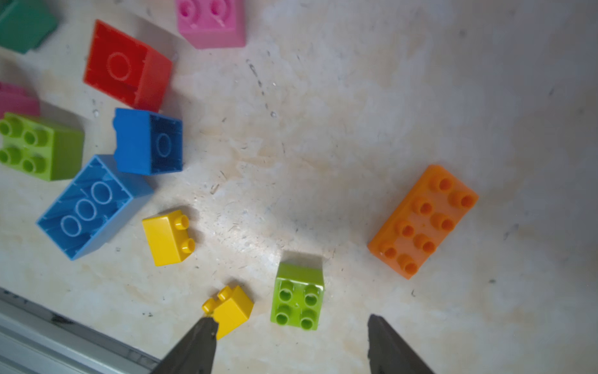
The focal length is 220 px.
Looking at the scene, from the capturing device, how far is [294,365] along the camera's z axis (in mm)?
164

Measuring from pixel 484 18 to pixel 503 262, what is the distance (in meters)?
0.138

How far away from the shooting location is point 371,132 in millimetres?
137

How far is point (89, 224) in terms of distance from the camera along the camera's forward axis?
0.449 ft

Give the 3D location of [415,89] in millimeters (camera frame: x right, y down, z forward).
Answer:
(68, -53, 133)

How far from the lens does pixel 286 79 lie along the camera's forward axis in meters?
0.135

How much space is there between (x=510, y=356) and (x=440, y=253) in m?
0.094

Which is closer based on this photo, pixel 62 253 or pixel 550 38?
pixel 550 38

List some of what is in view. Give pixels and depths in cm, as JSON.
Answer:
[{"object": "yellow brick", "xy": [229, 310], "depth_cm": 14.3}, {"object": "lime brick", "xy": [297, 296], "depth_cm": 13.4}, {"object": "metal rail", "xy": [37, 344], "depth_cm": 17.2}]

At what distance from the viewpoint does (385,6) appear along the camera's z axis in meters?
0.127

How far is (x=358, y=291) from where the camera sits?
153 millimetres

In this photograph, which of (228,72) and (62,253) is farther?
(62,253)

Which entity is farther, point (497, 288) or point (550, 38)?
point (497, 288)

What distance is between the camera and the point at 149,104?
12.7 cm

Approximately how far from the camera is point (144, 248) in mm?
155

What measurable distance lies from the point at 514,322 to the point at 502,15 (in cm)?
18.0

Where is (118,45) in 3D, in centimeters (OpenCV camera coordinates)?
(-9.8, -7.1, 11.8)

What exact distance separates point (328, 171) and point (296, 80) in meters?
0.055
